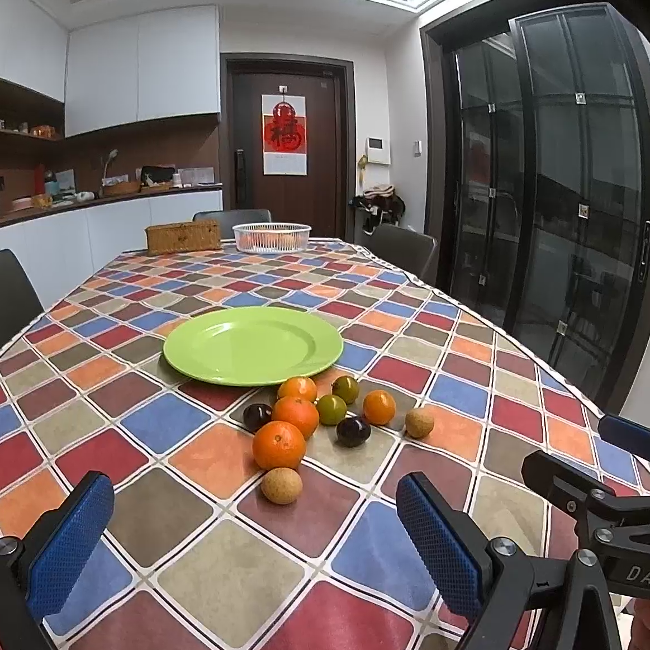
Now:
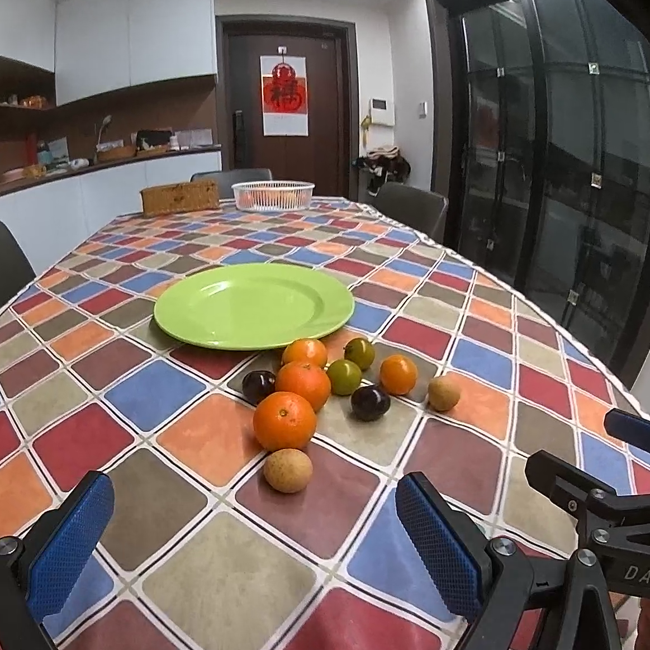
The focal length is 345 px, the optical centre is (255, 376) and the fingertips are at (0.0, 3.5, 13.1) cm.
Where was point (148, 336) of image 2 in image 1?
[158, 371]
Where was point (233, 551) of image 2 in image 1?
[235, 552]
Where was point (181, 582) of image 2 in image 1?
[191, 576]
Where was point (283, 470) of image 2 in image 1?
[277, 485]
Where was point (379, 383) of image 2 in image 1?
[362, 414]
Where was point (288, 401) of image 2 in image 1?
[282, 428]
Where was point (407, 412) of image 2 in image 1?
[386, 439]
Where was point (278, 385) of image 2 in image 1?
[273, 416]
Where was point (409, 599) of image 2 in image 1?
[385, 591]
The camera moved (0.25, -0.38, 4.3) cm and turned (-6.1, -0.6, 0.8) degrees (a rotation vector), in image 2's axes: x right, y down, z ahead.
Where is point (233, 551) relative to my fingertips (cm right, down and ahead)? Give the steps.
Same point in image 1: (235, 552)
Lens distortion: significant, but it mostly cancels in the depth
With the camera's turn undone = (235, 552) rotated by (6.1, 0.6, -0.8) degrees = (242, 508)
Shift in y = 508 - 551 = -43 px
Pixels from centre = 508 - 376 = 132 px
Depth = (focal length * move down - pixels from centre * move ahead) / shift = (345 * (-0.38) - 132 * 4.3) / (-43) = (-131.1 - 567.6) / (-43) = -698.7 / (-43) = 16.2 cm
Right of the camera: about -1.2 cm
Down from the camera: about 9.0 cm
Offset = (right, down, depth) - fingertips = (-1.2, 9.0, 16.2) - (0.0, 3.5, 13.1) = (-1.2, 5.5, 3.1) cm
Would closing now pinch that exact spot? no
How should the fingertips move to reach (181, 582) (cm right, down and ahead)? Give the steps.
Same point in image 1: (191, 576)
Lens distortion: significant, but it mostly cancels in the depth
With the camera's turn undone = (191, 576) rotated by (6.1, 0.6, -0.8) degrees = (200, 530)
Shift in y = 530 - 582 = -52 px
Pixels from centre = 530 - 376 = 154 px
Depth = (focal length * move down - pixels from centre * move ahead) / shift = (345 * (-0.38) - 154 * 4.3) / (-52) = (-131.1 - 662.2) / (-52) = -793.3 / (-52) = 15.3 cm
Right of the camera: about -3.8 cm
Down from the camera: about 10.7 cm
Offset = (right, down, depth) - fingertips = (-3.8, 10.7, 15.3) - (0.0, 3.5, 13.1) = (-3.8, 7.2, 2.2) cm
Would closing now pinch that exact spot? no
